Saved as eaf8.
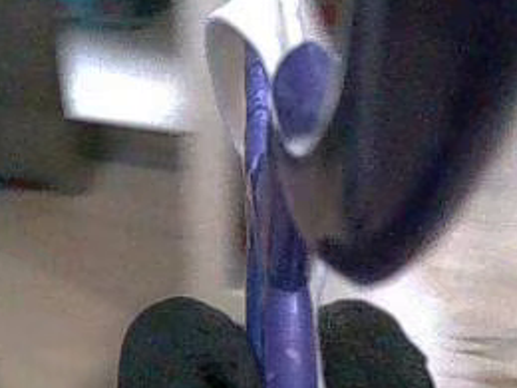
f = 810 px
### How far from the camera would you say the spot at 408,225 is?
around 7.0 cm

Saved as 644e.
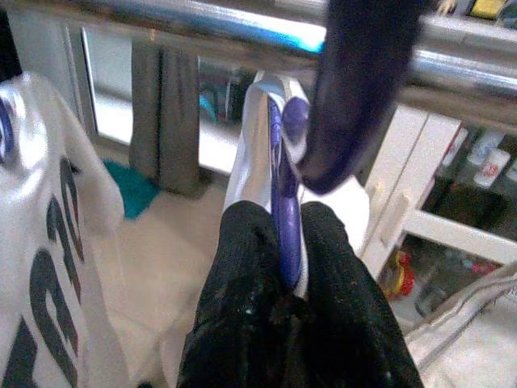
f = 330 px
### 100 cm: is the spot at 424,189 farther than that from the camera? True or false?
false

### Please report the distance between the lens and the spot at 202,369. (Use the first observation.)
around 7.1 cm

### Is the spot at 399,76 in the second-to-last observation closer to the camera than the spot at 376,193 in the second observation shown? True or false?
true

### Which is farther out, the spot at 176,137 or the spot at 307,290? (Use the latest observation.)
the spot at 176,137

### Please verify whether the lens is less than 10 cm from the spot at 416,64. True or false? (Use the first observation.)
true

